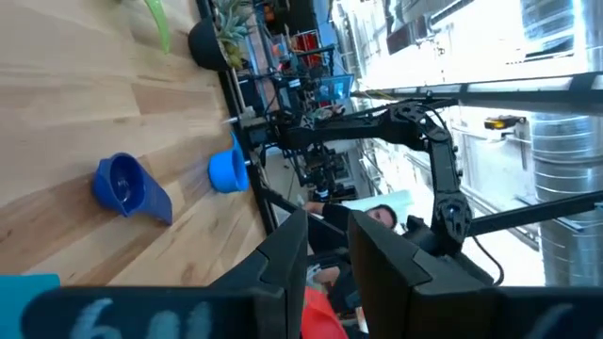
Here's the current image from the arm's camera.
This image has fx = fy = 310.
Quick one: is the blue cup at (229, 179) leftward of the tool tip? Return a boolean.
True

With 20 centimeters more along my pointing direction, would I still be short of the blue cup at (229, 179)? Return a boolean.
True

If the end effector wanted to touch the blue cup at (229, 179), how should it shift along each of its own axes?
Left by 13.6 centimeters, down by 13.2 centimeters and forward by 38.3 centimeters

